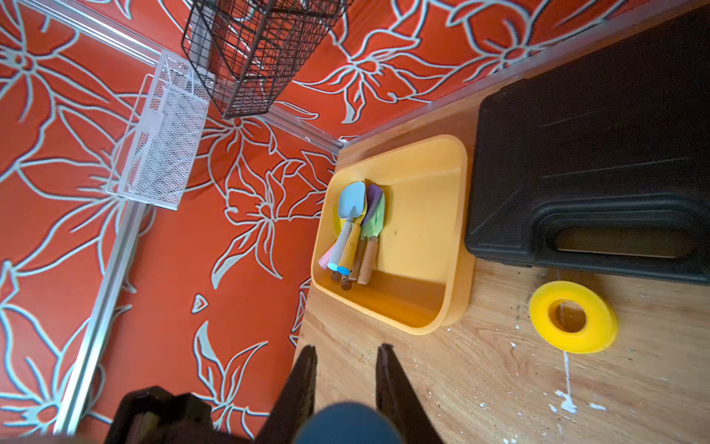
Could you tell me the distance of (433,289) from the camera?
1.229 ft

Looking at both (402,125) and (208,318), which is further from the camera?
(208,318)

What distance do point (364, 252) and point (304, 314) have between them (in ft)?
1.013

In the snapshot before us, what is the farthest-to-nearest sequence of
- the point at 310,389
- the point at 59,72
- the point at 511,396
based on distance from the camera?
the point at 59,72 → the point at 511,396 → the point at 310,389

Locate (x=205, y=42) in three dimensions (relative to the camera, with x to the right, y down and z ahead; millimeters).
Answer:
(-266, -303, 464)

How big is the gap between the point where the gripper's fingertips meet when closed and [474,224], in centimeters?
23.8

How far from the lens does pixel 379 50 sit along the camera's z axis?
0.424m

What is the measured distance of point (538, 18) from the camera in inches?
12.48

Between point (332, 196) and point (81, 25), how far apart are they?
57.2 centimetres

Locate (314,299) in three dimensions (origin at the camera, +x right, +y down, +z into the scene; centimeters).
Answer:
(-8.8, 20.7, 66.8)

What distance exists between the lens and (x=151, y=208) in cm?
54.8

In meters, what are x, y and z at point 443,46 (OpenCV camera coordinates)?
(0.151, -0.248, 0.389)

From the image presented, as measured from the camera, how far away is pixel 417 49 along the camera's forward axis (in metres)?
0.404

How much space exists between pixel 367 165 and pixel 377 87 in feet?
0.500

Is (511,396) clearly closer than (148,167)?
Yes

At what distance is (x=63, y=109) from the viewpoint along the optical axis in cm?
47.2

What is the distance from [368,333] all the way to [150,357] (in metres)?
0.485

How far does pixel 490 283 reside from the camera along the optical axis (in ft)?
1.028

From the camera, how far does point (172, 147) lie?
495mm

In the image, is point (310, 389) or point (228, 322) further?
point (228, 322)

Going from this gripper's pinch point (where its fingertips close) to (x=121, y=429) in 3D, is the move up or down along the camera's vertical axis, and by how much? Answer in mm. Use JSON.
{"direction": "down", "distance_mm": 38}

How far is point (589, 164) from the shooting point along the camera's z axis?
21.1 cm

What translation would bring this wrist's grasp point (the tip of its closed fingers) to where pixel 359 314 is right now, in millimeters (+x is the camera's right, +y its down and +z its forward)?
(25, 135, 410)

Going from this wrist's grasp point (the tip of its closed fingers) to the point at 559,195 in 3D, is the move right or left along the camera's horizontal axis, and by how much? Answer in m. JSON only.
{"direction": "right", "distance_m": 0.189}

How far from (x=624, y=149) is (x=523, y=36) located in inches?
9.27

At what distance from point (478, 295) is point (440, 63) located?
350 mm

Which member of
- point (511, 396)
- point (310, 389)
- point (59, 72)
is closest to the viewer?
point (310, 389)
